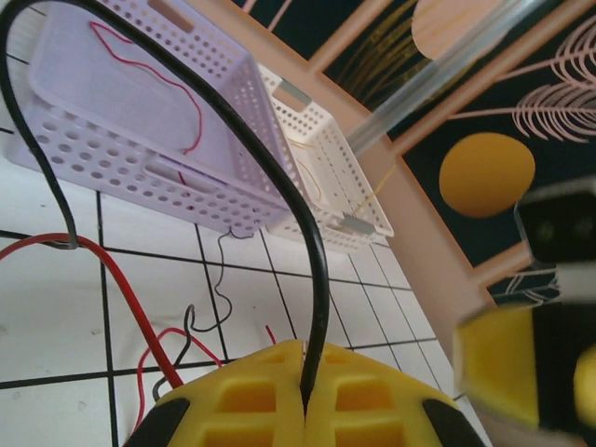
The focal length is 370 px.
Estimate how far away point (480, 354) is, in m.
0.163
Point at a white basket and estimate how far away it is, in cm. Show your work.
Pixel: (336, 185)
Endpoints: (278, 77), (363, 246)
Span in the image = sqrt((363 - 278)^2 + (246 - 77)^2) = 189 px
Physical span: about 31.3 cm
Distance = focal length * physical span / span in the image = 370 * 31.3 / 189 = 61.3 cm
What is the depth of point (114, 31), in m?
0.479
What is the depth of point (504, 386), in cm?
16.5
